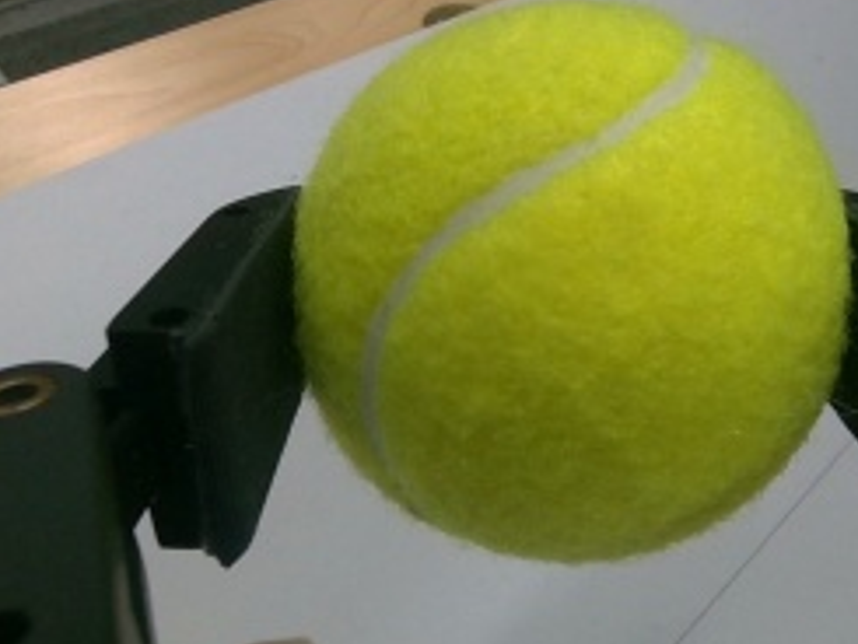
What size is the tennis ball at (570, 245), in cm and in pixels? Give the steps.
Actual span ≈ 6.5 cm
Edges: (570, 1), (570, 558)
Span in pixels = 558 - 1 = 557 px
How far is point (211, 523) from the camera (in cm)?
8.1
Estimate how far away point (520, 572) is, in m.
0.24
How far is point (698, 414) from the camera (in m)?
0.08
